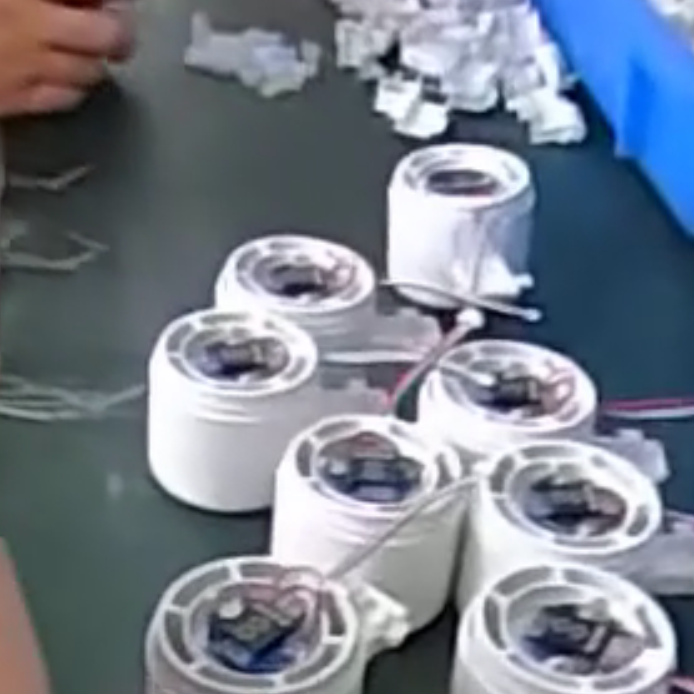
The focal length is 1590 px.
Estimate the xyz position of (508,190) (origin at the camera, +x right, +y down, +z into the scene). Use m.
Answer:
(0.065, -0.063, 0.654)

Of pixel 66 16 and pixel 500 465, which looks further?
pixel 66 16

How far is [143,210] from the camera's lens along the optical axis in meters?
0.721

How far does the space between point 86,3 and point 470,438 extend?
1.180 feet

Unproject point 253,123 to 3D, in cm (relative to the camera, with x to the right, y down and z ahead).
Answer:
(-4.8, -11.4, 82.0)

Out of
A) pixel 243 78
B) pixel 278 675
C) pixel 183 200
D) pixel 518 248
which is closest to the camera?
pixel 278 675

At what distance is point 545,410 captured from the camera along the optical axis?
0.536 meters

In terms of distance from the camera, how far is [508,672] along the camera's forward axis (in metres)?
0.431

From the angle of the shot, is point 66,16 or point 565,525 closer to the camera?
point 565,525

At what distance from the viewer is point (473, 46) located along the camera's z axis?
0.862 m

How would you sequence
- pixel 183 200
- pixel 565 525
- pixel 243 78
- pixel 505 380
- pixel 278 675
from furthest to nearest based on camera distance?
1. pixel 243 78
2. pixel 183 200
3. pixel 505 380
4. pixel 565 525
5. pixel 278 675

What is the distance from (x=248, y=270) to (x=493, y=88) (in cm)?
28.6

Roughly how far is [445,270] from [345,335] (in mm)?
102

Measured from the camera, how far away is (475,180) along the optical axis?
0.660 meters

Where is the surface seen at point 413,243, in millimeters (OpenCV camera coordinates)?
(27, -42, 654)

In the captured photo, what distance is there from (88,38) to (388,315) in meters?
0.254

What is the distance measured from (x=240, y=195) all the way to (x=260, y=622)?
0.337 m

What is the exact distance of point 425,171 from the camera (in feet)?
2.166

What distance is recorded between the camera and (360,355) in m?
0.556

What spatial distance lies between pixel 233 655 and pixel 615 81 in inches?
19.68

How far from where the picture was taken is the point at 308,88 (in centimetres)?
84.8

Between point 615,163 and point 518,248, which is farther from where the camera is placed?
point 615,163

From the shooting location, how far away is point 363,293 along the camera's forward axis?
0.584m
